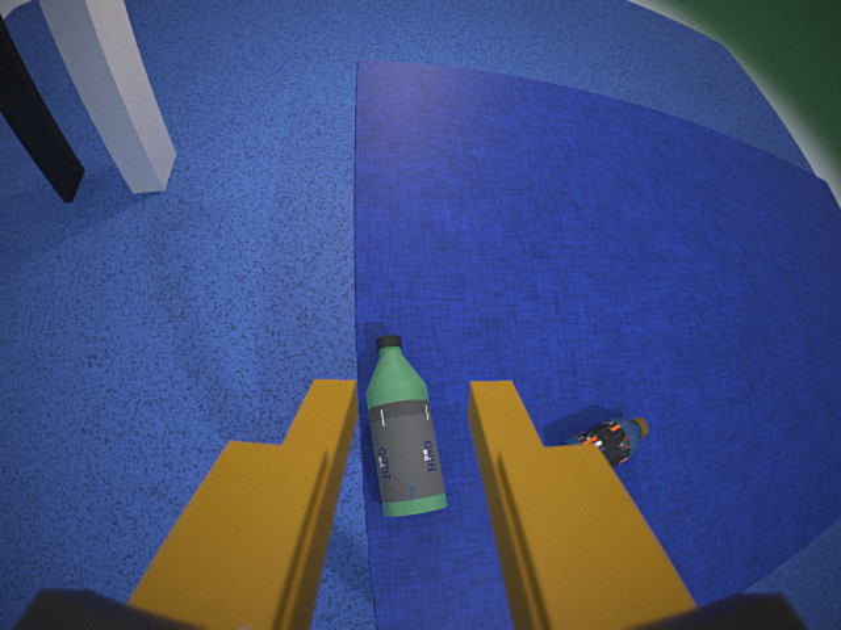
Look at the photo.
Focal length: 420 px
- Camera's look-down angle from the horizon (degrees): 66
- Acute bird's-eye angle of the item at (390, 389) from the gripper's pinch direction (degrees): 80
